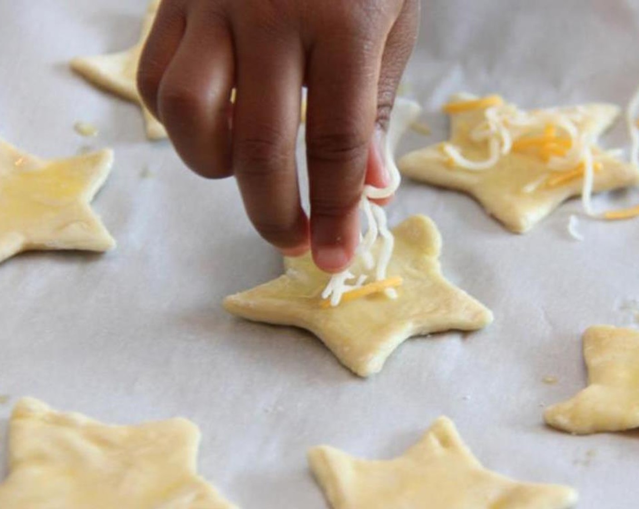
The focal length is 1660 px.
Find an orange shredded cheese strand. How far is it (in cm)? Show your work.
Location: (366, 290)
Edges: (319, 305), (403, 280)
Apparent size = sqrt((403 - 319)^2 + (305 - 280)^2) = 88 px
Physical size ≈ 2.4 cm
Distance = focal length * physical size / apparent size = 1660 * 2.4 / 88 = 45.3 cm
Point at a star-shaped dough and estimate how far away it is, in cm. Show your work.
Location: (370, 314)
Edges: (230, 311), (481, 304)
Apparent size = sqrt((481 - 230)^2 + (311 - 304)^2) = 251 px
Physical size ≈ 6.8 cm
Distance = focal length * physical size / apparent size = 1660 * 6.8 / 251 = 45.0 cm
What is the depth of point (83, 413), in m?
0.417
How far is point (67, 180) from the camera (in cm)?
48.9
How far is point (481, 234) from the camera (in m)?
0.486
